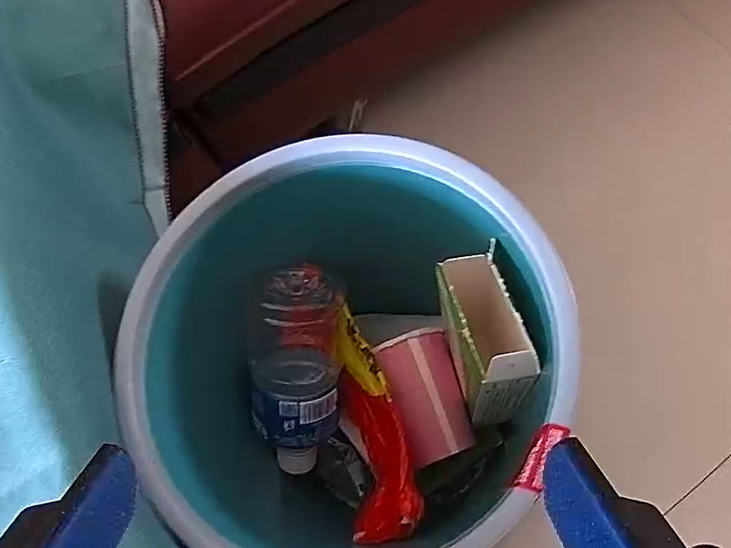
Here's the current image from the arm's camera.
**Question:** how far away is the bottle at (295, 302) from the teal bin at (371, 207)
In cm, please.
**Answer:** approx. 8 cm

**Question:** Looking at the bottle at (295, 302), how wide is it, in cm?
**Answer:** approx. 6 cm

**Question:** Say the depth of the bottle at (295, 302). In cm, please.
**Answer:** approx. 37 cm

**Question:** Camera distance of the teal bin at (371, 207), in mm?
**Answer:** approx. 323 mm

